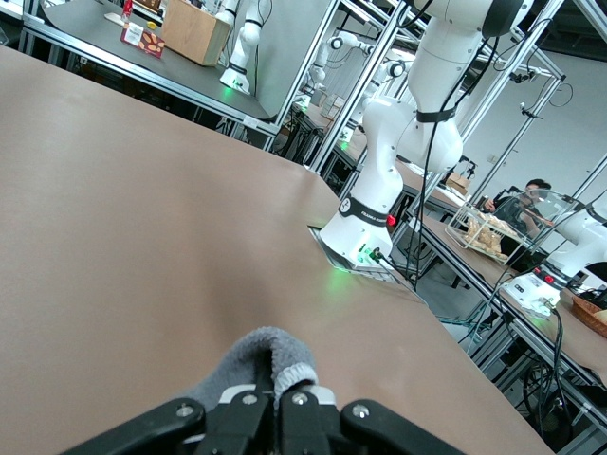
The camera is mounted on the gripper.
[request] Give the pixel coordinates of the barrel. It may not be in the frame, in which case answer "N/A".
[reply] N/A
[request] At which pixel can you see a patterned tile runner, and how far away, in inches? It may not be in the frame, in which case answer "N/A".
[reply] N/A
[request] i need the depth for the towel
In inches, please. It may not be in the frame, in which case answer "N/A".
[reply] I'd estimate 6.1 inches.
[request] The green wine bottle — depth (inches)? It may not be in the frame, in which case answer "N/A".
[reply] N/A
